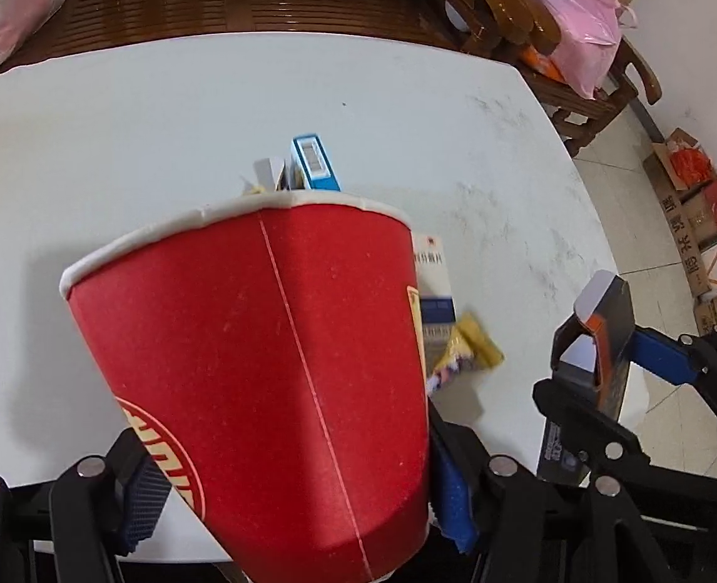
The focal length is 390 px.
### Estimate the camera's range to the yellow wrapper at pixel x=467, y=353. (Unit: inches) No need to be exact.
9 inches

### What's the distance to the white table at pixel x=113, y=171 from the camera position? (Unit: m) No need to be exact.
0.25 metres

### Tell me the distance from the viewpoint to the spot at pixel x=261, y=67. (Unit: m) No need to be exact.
0.32 metres

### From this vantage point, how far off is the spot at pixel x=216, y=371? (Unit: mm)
64 millimetres

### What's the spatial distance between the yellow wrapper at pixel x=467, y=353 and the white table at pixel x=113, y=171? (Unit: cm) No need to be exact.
29 centimetres

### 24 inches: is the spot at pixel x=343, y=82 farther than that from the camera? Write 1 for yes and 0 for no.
0

